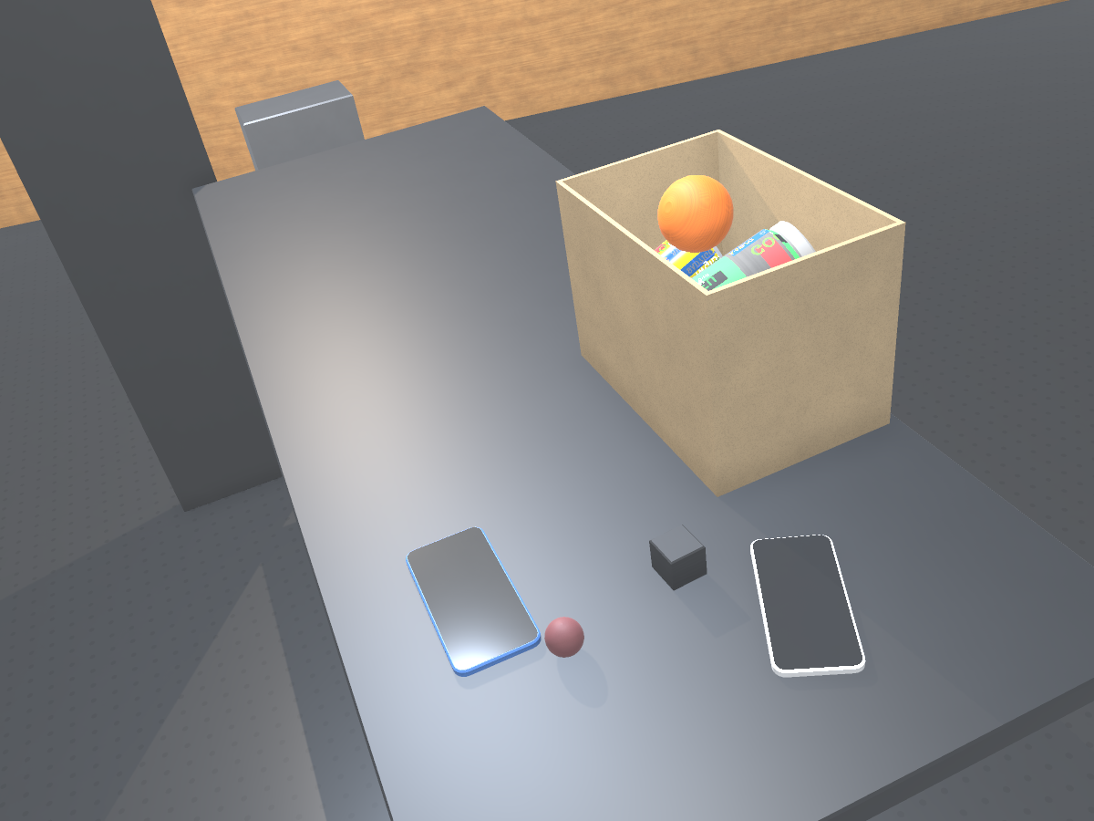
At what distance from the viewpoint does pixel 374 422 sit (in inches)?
43.18

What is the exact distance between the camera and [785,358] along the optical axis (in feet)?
2.823

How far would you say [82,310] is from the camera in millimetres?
3070

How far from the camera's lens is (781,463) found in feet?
3.050

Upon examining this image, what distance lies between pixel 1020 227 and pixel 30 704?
261.5 centimetres

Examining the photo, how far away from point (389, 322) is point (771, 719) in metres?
0.758

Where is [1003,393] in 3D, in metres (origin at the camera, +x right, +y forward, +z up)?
(0.983, 2.083, 0.036)

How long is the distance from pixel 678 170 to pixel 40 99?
119.2cm

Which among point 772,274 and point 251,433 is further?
point 251,433

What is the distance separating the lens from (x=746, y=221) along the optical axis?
1.074 metres

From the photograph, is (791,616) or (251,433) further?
(251,433)

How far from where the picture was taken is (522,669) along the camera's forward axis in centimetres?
78.6

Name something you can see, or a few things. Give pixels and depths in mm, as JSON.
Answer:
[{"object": "ball", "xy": [564, 637], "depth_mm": 770}, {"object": "phone", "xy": [471, 601], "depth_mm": 842}]

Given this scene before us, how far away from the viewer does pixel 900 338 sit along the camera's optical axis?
2.300m

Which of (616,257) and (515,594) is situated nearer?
(515,594)

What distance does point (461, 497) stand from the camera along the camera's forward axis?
96.9 centimetres

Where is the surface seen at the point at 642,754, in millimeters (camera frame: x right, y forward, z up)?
(70, 707, -252)

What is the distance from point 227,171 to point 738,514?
3419 mm
